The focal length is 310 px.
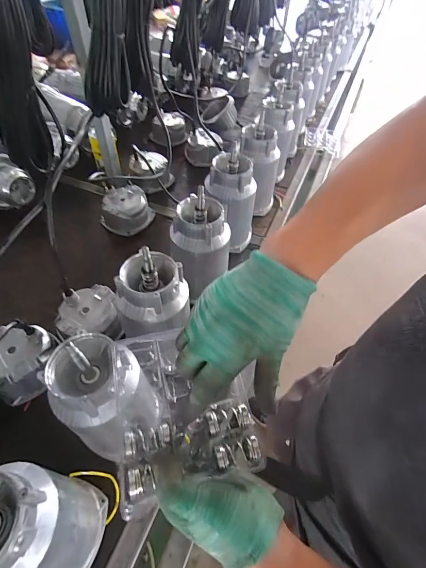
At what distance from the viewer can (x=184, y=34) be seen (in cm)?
70.3

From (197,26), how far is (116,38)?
1.117 feet

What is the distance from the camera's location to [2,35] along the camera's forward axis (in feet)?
1.113

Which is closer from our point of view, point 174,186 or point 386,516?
point 386,516

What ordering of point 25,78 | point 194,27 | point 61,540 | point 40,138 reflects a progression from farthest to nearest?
point 194,27
point 40,138
point 25,78
point 61,540

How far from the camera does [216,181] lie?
0.686m

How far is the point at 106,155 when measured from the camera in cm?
83.0

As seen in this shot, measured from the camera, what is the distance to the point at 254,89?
1.556m

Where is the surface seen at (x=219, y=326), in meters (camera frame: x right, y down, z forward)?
(0.005, 0.036, 0.263)

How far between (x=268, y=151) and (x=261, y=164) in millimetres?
48

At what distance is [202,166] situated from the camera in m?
1.078

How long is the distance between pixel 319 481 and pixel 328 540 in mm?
84

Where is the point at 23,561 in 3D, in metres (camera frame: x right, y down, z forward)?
(-0.181, 0.266, 0.298)

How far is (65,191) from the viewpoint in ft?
3.014

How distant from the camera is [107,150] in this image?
0.821 m

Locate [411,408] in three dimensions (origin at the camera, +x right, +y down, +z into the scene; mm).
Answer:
(150, 94, 234)

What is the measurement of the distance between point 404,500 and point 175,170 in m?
1.000

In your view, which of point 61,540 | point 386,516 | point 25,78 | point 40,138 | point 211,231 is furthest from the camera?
point 211,231

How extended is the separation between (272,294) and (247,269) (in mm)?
35

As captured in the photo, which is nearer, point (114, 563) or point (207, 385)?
point (207, 385)

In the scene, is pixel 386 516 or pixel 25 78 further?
pixel 25 78

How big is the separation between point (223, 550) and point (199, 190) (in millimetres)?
487

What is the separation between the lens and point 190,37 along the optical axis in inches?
28.44
